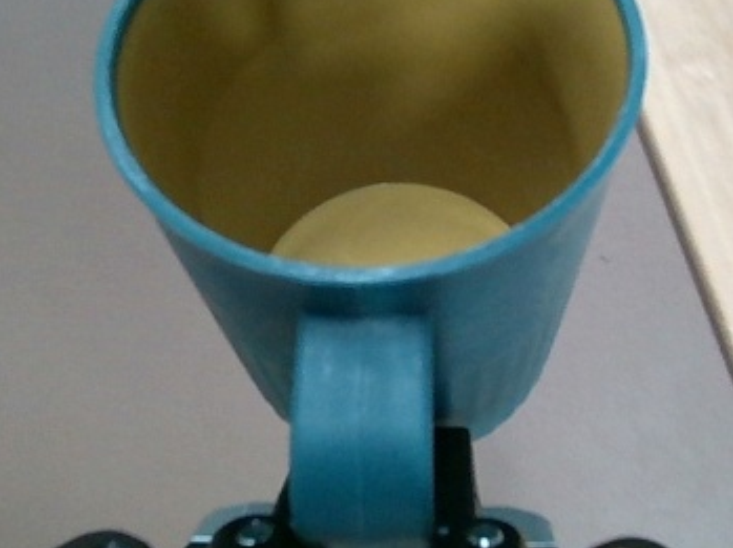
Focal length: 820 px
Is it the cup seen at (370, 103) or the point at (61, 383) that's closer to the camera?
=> the cup seen at (370, 103)
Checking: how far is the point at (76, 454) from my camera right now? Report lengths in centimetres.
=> approximately 44.4 cm
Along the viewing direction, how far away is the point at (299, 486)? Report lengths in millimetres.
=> approximately 105 mm
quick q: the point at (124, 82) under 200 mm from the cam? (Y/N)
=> Y
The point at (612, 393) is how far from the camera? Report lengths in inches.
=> approximately 16.3 in
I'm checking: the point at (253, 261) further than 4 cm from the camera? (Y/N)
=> Y
